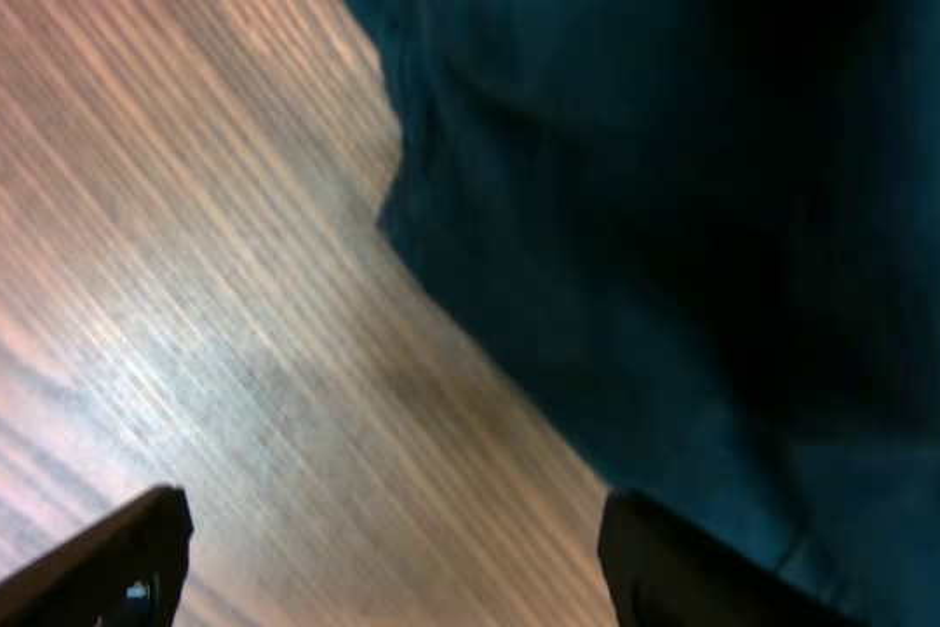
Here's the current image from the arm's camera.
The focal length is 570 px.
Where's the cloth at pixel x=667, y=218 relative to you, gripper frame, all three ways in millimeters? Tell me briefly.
Move the gripper 62 millimeters to the right, 37 millimeters up and 54 millimeters forward.
